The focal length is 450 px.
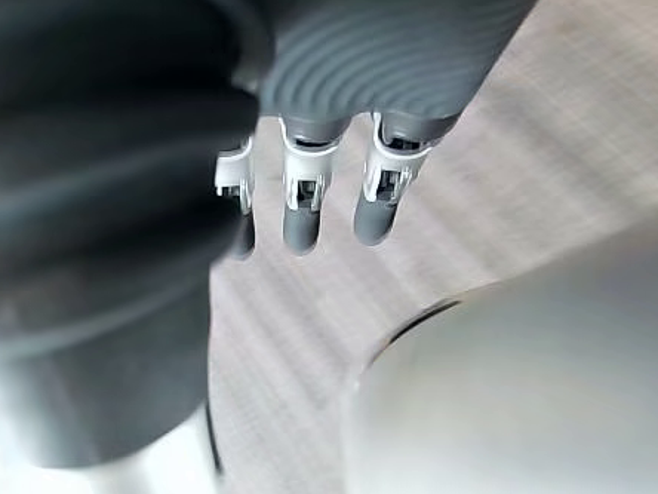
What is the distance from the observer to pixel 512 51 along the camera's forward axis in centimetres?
58.4

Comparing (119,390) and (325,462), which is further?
(325,462)

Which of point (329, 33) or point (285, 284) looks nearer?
point (329, 33)

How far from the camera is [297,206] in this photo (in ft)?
0.60

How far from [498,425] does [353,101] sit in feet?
0.34

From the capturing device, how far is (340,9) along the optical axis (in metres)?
0.07

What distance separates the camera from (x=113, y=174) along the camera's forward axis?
0.160ft

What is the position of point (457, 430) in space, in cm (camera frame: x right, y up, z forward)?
(4.1, -5.9, 14.5)

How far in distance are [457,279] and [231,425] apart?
40.7 cm

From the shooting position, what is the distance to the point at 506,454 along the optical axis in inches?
5.13

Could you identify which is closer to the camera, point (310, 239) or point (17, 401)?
point (17, 401)

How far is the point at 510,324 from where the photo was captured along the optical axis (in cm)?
15.0

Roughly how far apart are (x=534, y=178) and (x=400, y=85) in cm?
51.9

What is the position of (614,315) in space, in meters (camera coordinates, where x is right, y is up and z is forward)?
(0.076, -0.019, 0.131)

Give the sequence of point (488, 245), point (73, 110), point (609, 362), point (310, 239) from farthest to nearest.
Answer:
point (488, 245), point (310, 239), point (609, 362), point (73, 110)

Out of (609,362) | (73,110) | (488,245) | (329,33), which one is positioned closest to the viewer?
(73,110)

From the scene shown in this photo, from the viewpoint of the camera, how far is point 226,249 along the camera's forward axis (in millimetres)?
66

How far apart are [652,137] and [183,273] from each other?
0.59 metres

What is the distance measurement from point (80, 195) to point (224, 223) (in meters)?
0.02

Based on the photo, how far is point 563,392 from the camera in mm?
126

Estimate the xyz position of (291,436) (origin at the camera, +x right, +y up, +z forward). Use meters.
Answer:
(-0.054, -0.279, 0.635)

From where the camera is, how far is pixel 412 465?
0.509ft

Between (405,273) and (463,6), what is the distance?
534 mm
